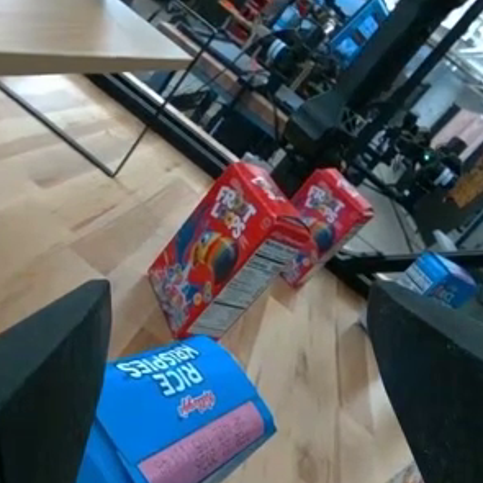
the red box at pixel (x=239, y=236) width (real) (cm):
8.0
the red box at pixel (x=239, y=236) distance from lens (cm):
37.5
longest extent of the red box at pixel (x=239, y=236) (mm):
128
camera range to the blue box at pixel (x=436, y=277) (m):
0.600
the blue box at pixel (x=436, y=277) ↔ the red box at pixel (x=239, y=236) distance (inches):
13.2
